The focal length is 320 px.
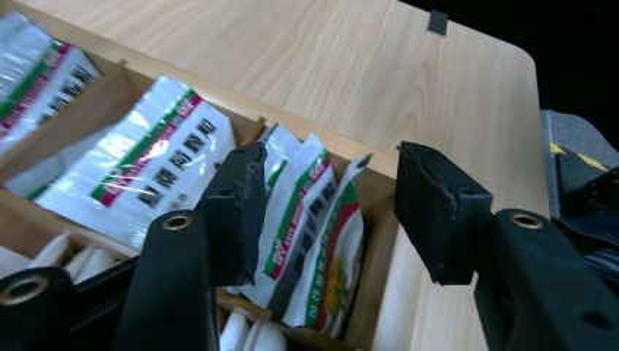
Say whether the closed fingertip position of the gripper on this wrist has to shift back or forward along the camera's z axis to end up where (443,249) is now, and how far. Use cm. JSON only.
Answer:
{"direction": "back", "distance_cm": 3.5}

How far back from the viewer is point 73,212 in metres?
0.099

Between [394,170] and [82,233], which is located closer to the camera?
[82,233]

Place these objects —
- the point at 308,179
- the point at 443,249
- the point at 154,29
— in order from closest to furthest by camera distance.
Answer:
the point at 443,249 < the point at 308,179 < the point at 154,29

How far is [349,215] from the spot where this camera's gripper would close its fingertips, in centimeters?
2.0

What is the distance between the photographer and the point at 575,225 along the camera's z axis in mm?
305

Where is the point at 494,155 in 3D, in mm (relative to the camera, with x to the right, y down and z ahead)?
(154, -16, 259)

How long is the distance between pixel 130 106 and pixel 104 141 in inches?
1.75

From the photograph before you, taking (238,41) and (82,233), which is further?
(238,41)

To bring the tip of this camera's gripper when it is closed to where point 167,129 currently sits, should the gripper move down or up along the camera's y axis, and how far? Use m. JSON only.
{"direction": "up", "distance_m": 0.025}

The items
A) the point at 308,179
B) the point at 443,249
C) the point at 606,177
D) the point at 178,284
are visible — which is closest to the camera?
the point at 178,284

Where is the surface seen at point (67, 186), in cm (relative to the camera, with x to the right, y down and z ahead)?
(-7.8, 0.4, 10.2)

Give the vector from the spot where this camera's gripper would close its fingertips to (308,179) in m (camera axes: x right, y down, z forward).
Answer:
(-0.010, -0.005, 0.016)

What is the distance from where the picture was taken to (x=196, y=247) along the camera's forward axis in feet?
0.206

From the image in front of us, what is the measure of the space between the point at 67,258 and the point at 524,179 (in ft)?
0.965

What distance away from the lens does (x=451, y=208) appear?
74 mm

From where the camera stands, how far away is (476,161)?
0.825ft

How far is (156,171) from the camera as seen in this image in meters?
0.118

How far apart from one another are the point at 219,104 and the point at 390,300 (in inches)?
4.05

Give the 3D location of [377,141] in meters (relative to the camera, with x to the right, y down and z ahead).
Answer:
(0.054, -0.026, 0.245)

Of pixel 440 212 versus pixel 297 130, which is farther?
pixel 297 130

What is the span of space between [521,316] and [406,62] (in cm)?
29.5

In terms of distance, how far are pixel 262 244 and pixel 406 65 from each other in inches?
10.42

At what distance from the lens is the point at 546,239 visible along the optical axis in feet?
0.206

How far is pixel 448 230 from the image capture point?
7.5cm

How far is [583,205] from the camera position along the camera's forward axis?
4.041ft

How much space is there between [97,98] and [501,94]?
33.4 cm
